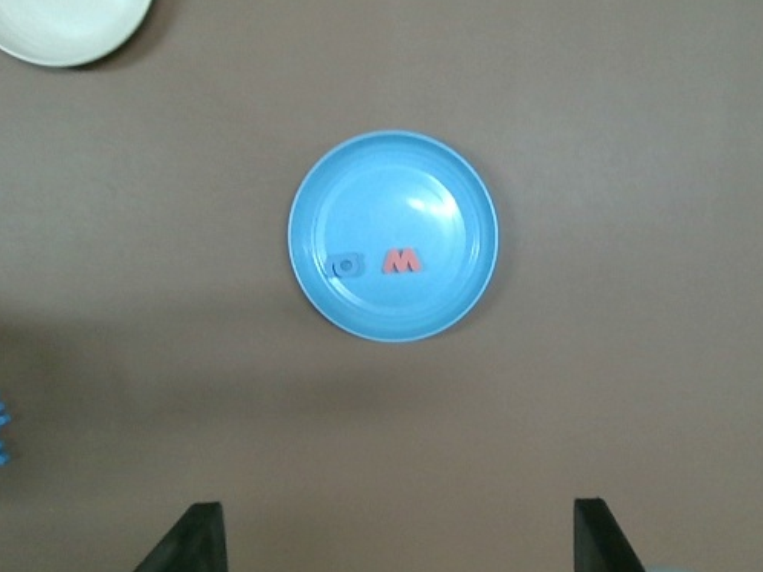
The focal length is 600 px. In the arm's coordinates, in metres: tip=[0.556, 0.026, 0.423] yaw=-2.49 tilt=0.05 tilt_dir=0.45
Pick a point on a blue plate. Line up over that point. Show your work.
Blue plate: pixel (394, 221)
Going straight down, the gripper lands at: (445, 308)
Error right in the picture ~ -0.049 m
Error up in the picture ~ 0.085 m
Picture right, in the arm's axes = (cos(yaw), sin(yaw)) = (cos(-2.49), sin(-2.49)) = (-0.795, -0.606)
Picture up, in the arm's axes = (-sin(yaw), cos(yaw)) = (0.606, -0.795)
Move = error right * picture right + error up * picture up = -0.049 * (-0.795, -0.606) + 0.085 * (0.606, -0.795) = (0.090, -0.038) m
New position = tip + move = (0.556, 0.026) + (0.090, -0.038) = (0.646, -0.012) m
Distance to move = sqrt(0.090**2 + (-0.038)**2) = 0.098 m
Lined up before moving (within 0.02 m)? 0.098 >= 0.02, so no
